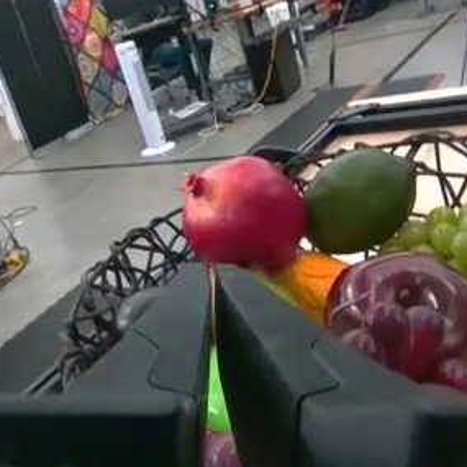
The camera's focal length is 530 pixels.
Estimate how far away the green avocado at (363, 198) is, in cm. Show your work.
True size ≈ 6.8 cm
Endpoints: (306, 206), (415, 192)
Size in pixels = sqrt((415 - 306)^2 + (206 - 192)^2) = 110 px
Distance from the camera = focal length * true size / size in pixels = 530 * 6.8 / 110 = 32.8 cm
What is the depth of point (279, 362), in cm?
6.6
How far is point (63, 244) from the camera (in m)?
2.982
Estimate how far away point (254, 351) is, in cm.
7.5
